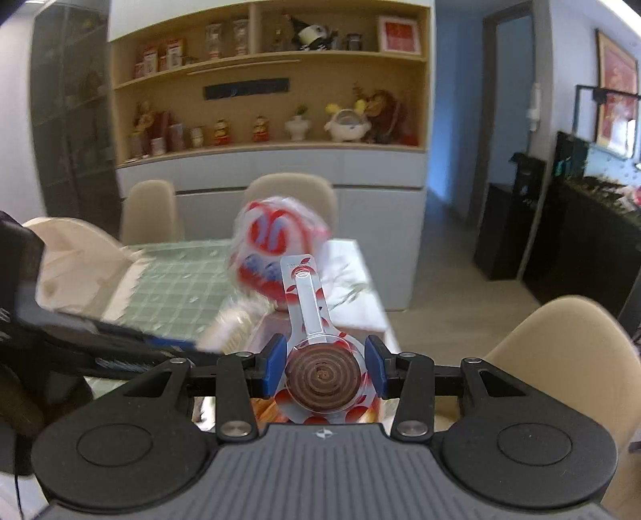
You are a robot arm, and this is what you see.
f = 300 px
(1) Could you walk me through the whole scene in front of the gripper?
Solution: A black gripper with blue-tipped fingers is in the foreground, with a round brown swirled item in clear and red-patterned packaging between its fingers. Behind it is a dining table with a green checked cloth, a red and white package and beige chairs. Further back, wooden shelves hold figurines and ornaments, and a hallway opens to the right.
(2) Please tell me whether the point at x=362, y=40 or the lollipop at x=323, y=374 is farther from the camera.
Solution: the point at x=362, y=40
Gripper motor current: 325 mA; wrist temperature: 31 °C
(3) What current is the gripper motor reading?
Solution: The gripper motor current reads 325 mA.
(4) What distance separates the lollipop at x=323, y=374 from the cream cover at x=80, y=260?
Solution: roughly 2.4 ft
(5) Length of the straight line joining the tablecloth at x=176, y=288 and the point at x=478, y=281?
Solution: roughly 6.9 ft
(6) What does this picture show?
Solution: It shows a robotic-style gripper at a dining table in a home, with a packaged brown swirled item between its fingers and display shelves in the background.
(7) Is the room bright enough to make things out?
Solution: Yes, the room is well lit, and most things are easy to make out.
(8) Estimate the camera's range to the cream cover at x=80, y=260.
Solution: roughly 1.8 ft
